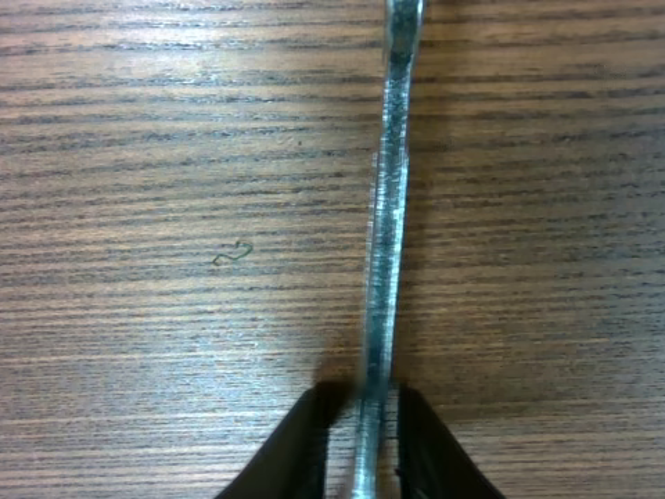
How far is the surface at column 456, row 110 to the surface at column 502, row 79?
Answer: Best guess: 0.9 centimeters.
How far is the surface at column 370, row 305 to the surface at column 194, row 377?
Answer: Best guess: 4.2 centimeters.
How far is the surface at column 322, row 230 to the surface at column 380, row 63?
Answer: Best guess: 3.1 centimeters.
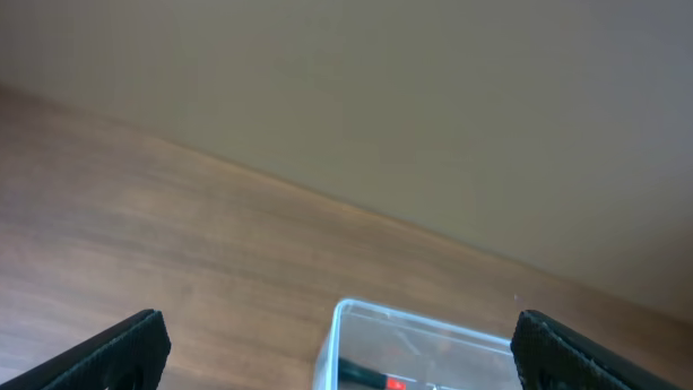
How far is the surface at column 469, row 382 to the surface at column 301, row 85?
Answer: Best guess: 48.1 centimeters.
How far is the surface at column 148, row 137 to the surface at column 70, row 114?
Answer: Best guess: 12.4 centimeters.
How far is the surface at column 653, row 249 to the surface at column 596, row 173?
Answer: Best guess: 24.1 centimeters.
